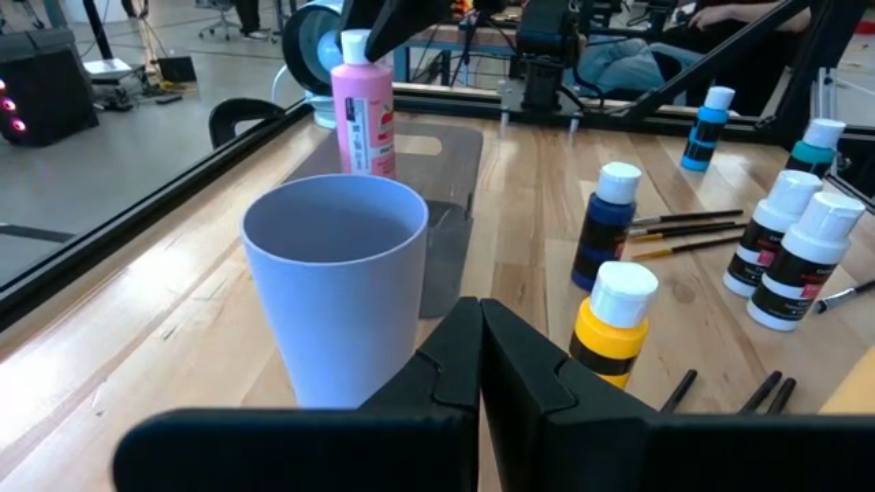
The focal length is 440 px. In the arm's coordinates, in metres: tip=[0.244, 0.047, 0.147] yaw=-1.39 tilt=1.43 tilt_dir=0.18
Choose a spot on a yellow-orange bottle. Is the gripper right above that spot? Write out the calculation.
Yellow-orange bottle: at (611, 325)
Where the gripper would land: below the picture
Error right in the picture ≈ 0.071 m
Error up in the picture ≈ 0.078 m
Picture right, in the arm's axes = (cos(yaw), sin(yaw)) = (cos(-1.39), sin(-1.39)) = (0.180, -0.984)
Picture up, in the arm's axes = (-sin(yaw), cos(yaw)) = (0.984, 0.180)
Move = error right * picture right + error up * picture up = 0.071 * (0.180, -0.984) + 0.078 * (0.984, 0.180) = (0.090, -0.056) m
Target = tip + move = (0.244, 0.047) + (0.090, -0.056) = (0.334, -0.009) m
Distance to move = sqrt(0.090^2 + (-0.056)^2) = 0.106 m
Lined up (within 0.02 m)? 0.106 >= 0.02, so no
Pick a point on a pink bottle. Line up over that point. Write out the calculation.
Pink bottle: at (360, 77)
Where the gripper would land: below the picture
Error right in the picture ≈ -0.074 m
Error up in the picture ≈ 0.283 m
Picture right, in the arm's axes = (cos(yaw), sin(yaw)) = (cos(-1.39), sin(-1.39)) = (0.180, -0.984)
Picture up, in the arm's axes = (-sin(yaw), cos(yaw)) = (0.984, 0.180)
Move = error right * picture right + error up * picture up = -0.074 * (0.180, -0.984) + 0.283 * (0.984, 0.180) = (0.265, 0.124) m
Target = tip + move = (0.244, 0.047) + (0.265, 0.124) = (0.509, 0.171) m
Distance to move = sqrt(0.265^2 + 0.124^2) = 0.293 m
Lined up already (within 0.02 m)? 0.293 >= 0.02, so no
